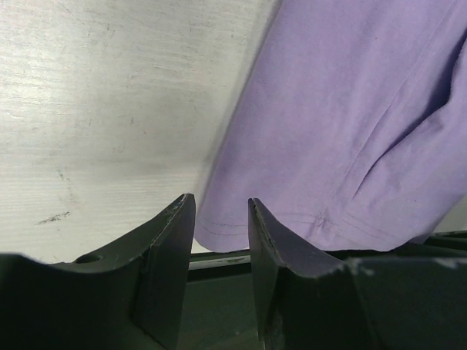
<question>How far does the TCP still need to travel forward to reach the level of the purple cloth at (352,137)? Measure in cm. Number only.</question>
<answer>6.5</answer>
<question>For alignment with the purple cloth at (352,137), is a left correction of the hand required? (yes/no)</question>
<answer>No</answer>
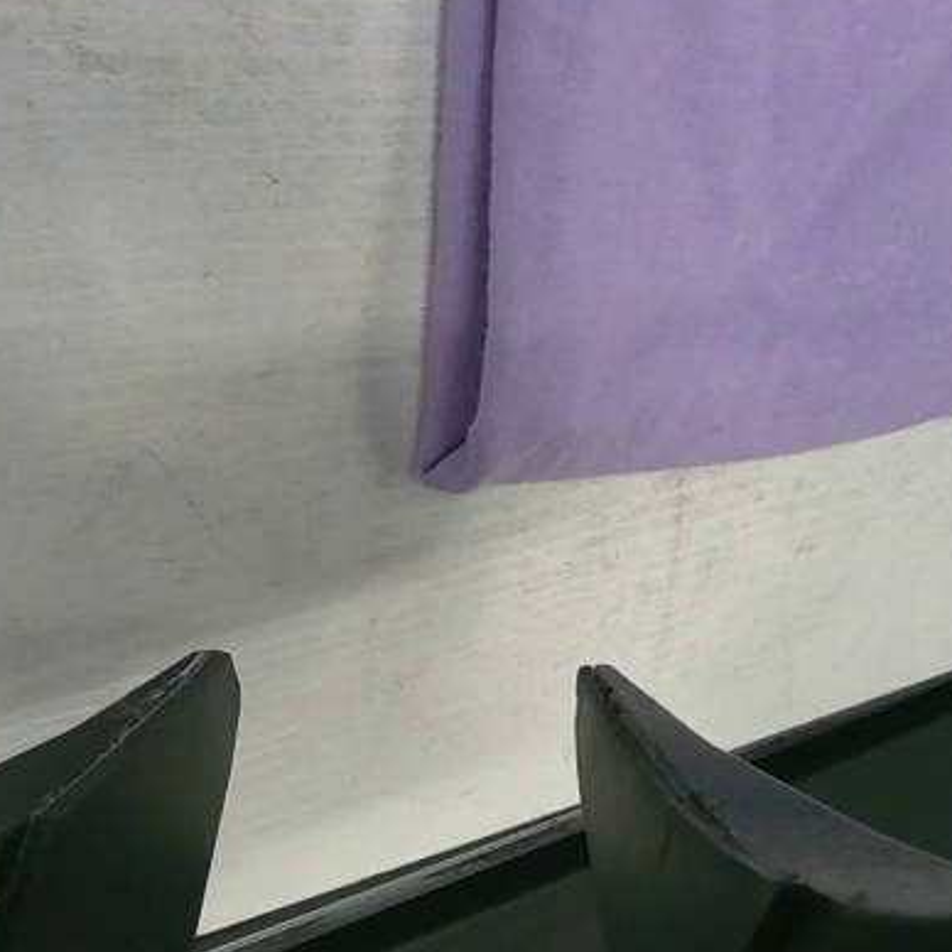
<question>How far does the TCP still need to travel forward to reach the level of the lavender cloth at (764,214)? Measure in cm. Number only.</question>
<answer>7.9</answer>
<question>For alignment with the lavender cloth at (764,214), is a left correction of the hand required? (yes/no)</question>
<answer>No</answer>
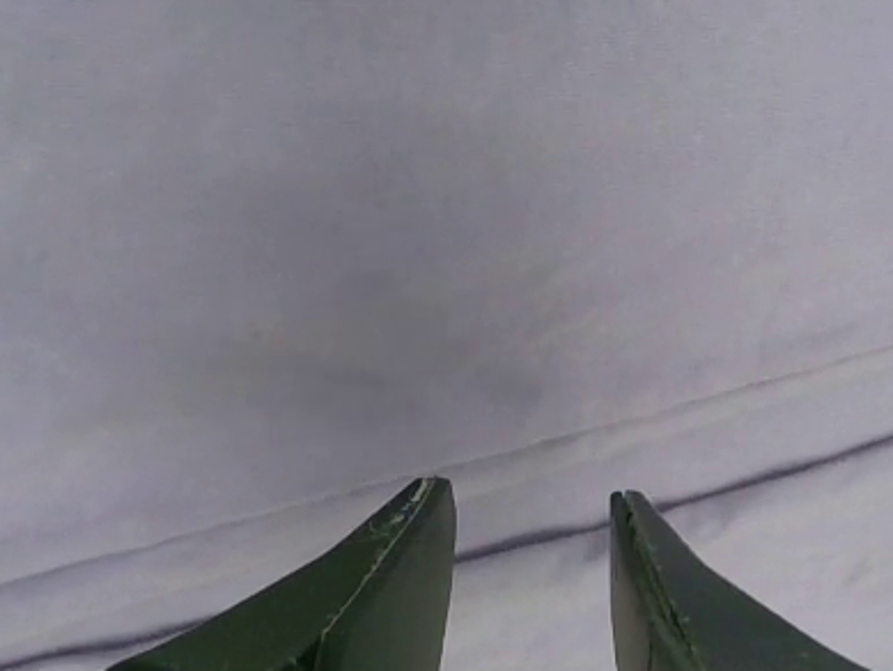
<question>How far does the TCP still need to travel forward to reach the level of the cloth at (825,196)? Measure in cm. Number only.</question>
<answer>6.3</answer>
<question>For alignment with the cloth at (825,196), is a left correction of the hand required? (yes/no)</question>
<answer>No</answer>
